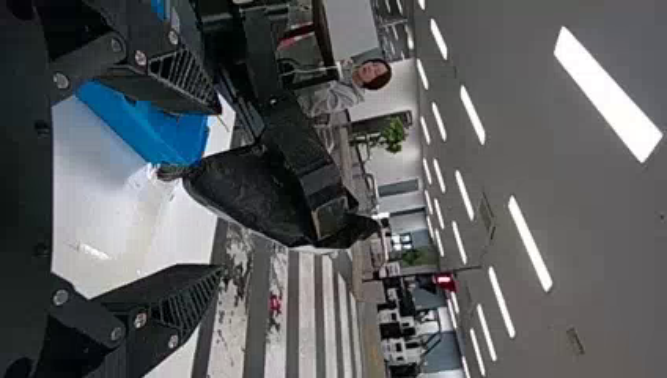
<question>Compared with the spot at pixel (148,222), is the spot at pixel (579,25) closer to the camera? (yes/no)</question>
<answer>No.</answer>
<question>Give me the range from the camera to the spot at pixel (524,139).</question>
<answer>4.03 m.</answer>
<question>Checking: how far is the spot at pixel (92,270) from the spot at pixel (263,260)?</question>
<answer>2.42 m.</answer>
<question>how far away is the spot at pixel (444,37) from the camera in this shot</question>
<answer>6.78 m.</answer>
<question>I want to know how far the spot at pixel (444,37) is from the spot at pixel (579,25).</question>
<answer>4.49 m.</answer>
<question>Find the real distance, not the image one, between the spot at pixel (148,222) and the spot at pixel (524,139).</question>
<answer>4.35 m.</answer>
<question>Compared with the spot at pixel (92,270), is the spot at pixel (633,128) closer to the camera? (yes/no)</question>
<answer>No.</answer>
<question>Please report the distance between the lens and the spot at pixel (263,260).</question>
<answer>2.77 m.</answer>
